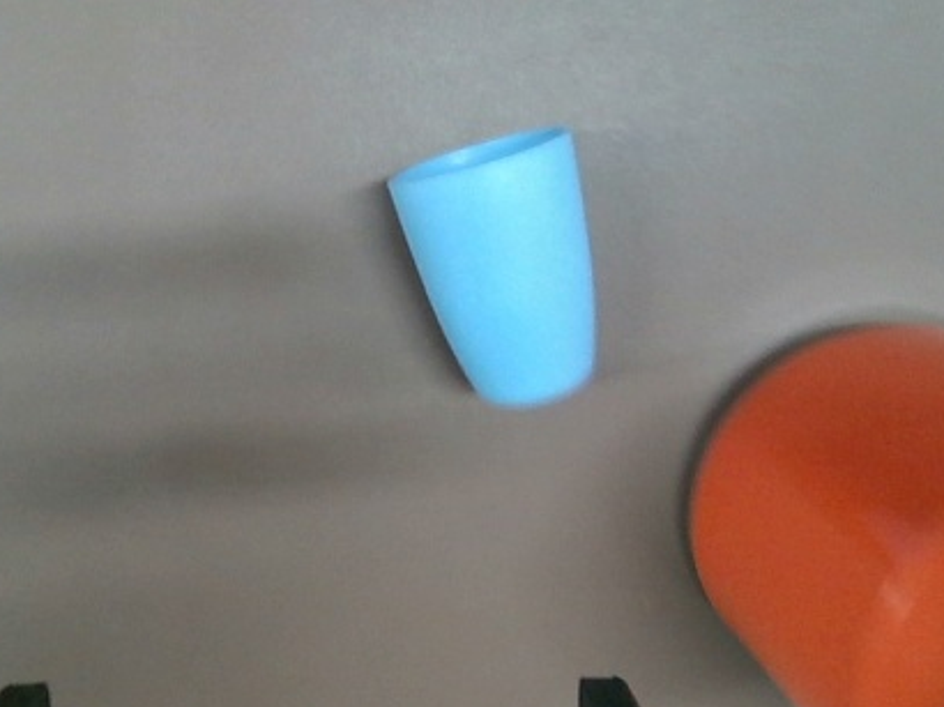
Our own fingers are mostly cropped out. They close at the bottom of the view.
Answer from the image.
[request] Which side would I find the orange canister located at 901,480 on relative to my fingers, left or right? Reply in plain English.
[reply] Compared with the jaws, the orange canister located at 901,480 is off to the right.
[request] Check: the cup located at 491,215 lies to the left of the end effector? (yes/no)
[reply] No
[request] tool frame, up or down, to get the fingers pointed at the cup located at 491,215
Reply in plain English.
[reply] In the tool frame, pointing straight at the cup located at 491,215 requires the gripper to move up.
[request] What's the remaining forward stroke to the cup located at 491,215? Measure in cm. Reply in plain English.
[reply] In the pointing direction, the distance still to close between the jaws and the cup located at 491,215 is 19.6 cm.
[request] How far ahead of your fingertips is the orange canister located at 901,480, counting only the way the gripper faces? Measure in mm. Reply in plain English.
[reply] Counting only the direction the gripper points, the orange canister located at 901,480 is ahead of the jaw tips by 139 mm.
